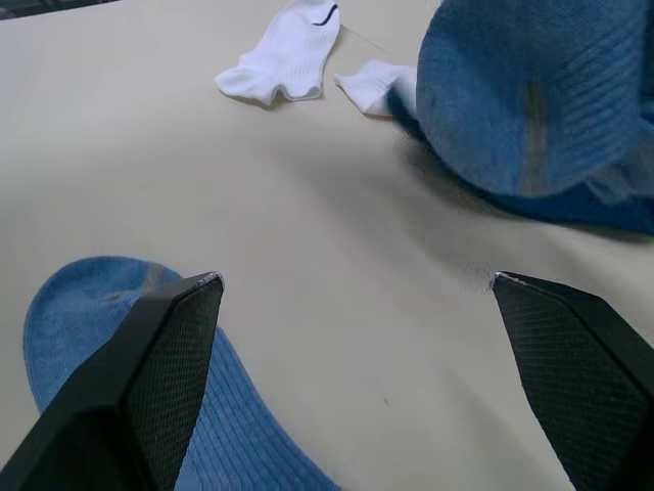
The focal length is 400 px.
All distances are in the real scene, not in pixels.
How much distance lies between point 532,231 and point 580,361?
0.649 ft

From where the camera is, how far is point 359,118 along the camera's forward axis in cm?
32.9

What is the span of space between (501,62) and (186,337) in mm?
151

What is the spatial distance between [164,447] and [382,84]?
0.338m

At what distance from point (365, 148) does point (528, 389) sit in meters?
0.236

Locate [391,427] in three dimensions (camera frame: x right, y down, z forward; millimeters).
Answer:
(26, 75, 167)

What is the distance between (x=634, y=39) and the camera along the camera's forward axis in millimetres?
127

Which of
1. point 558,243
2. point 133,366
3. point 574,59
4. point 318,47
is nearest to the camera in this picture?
point 133,366

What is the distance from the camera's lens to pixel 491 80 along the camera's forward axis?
6.30 inches

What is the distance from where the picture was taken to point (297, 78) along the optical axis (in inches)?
14.58

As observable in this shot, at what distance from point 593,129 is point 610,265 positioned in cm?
12.2

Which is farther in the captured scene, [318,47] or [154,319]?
[318,47]

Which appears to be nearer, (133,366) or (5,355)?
(133,366)

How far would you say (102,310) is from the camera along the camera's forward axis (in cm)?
19.7

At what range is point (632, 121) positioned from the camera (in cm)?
13.6

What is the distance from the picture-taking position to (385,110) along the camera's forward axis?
0.326m

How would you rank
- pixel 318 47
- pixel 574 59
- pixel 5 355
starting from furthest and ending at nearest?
pixel 318 47 → pixel 5 355 → pixel 574 59

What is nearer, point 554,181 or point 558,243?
point 554,181

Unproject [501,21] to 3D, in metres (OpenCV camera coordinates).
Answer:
(0.063, -0.083, 0.146)

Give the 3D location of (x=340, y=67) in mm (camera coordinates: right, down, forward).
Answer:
(11, -177, 395)

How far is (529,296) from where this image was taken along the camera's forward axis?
81 mm

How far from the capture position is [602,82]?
0.442 feet

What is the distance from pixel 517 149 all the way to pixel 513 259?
0.285 ft
